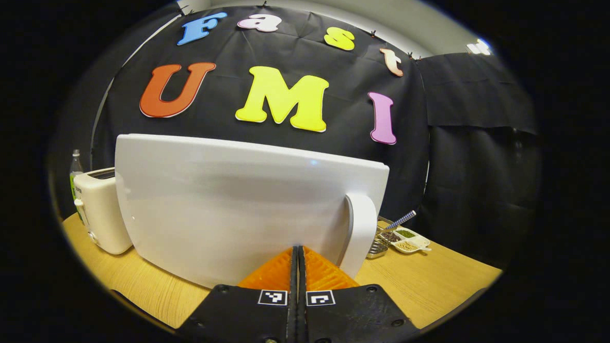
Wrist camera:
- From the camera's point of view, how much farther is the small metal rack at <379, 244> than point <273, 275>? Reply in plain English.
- 9.8 in farther.
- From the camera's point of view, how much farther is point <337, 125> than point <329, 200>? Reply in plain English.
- 18.6 in farther.
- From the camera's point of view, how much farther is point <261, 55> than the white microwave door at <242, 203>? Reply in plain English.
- 14.3 in farther.
